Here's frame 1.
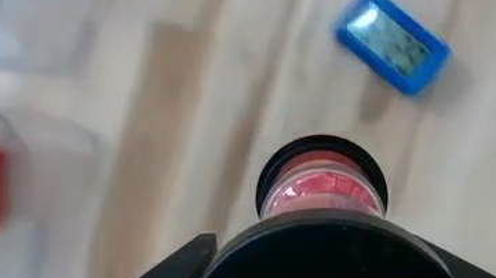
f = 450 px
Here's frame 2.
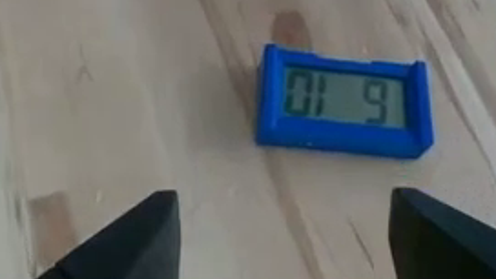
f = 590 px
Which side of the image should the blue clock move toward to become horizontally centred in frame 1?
left

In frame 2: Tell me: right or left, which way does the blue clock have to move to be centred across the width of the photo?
left

